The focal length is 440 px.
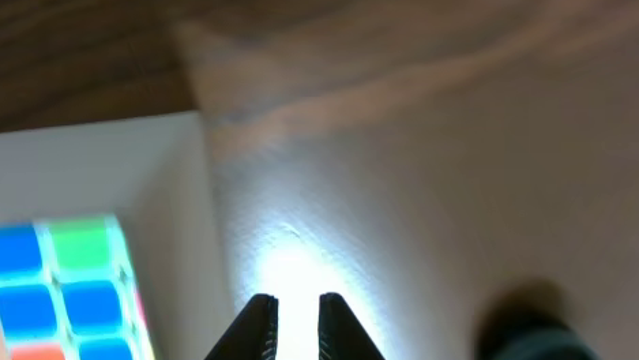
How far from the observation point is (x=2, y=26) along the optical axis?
0.149 m

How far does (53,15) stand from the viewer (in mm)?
150

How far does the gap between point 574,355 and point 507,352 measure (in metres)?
0.027

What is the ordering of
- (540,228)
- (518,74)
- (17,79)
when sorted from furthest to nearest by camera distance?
1. (540,228)
2. (518,74)
3. (17,79)

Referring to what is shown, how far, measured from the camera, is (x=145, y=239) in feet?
0.587

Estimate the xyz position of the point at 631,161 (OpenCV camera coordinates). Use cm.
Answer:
(13.6, -0.8, 19.8)

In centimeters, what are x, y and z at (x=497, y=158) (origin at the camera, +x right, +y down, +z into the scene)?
(7.5, -0.9, 19.0)

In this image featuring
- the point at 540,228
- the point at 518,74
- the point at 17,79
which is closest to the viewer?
the point at 17,79

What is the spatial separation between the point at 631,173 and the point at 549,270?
55 millimetres

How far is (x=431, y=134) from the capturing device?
182 millimetres

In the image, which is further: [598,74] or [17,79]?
[598,74]

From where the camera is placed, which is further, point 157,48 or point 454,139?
point 454,139

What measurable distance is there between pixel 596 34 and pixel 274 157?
0.450 feet

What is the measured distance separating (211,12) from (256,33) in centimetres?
1.8

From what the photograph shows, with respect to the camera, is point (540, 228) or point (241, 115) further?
point (540, 228)

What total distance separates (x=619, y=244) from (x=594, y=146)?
5.1cm

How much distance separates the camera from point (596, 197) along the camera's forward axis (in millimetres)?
201

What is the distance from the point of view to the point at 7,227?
6.43 inches

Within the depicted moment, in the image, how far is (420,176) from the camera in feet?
0.614

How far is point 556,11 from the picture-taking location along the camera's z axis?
17.4 cm

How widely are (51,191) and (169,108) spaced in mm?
58

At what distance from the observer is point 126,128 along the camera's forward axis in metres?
0.165

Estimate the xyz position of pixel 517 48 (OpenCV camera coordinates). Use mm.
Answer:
(78, -52, 176)
